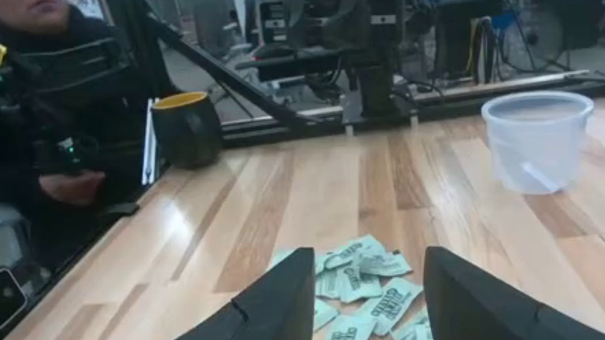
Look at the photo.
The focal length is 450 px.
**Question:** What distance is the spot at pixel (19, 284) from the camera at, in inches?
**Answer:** about 18.0 inches

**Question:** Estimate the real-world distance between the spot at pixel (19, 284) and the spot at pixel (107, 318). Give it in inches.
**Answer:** about 4.8 inches

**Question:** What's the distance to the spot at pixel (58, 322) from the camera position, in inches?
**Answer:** about 16.2 inches

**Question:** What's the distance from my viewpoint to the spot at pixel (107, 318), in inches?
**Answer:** about 15.8 inches

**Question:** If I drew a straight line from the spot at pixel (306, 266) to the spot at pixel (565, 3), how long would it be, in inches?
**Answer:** about 155.6 inches

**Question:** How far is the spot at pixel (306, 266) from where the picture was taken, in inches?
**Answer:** about 3.7 inches

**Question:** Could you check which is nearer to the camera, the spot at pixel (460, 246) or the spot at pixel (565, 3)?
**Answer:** the spot at pixel (460, 246)

